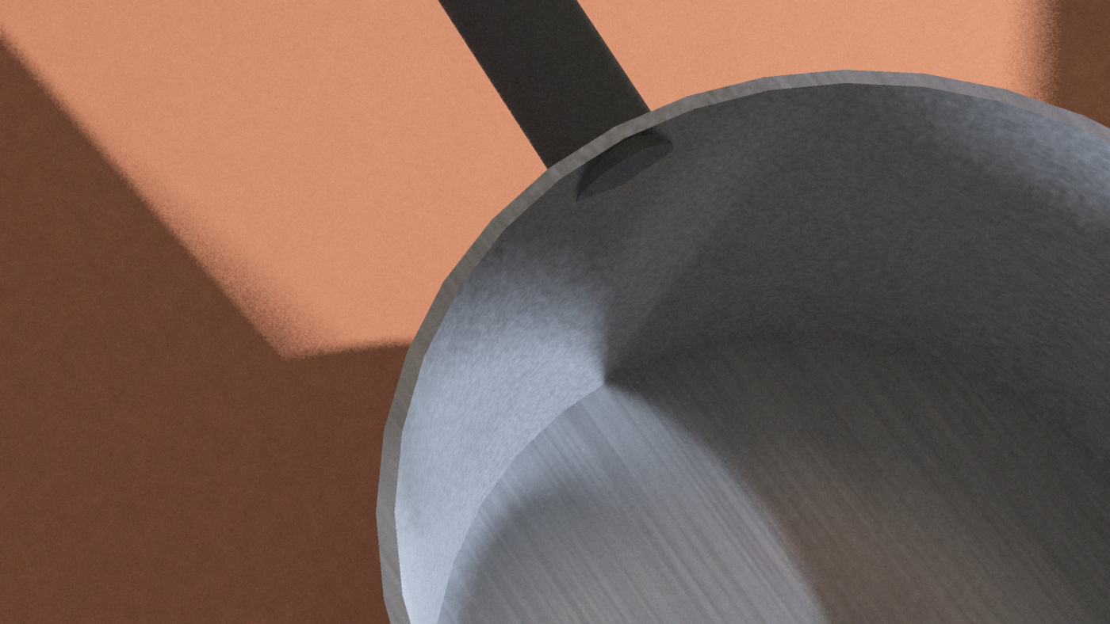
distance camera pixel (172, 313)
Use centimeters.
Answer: 44.4 cm
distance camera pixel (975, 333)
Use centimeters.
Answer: 42.4 cm
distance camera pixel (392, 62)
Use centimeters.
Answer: 47.8 cm
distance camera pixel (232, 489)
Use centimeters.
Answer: 42.3 cm
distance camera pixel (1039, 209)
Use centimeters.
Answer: 38.1 cm
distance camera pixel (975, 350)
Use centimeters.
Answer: 42.9 cm
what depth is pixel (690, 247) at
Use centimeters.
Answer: 40.0 cm
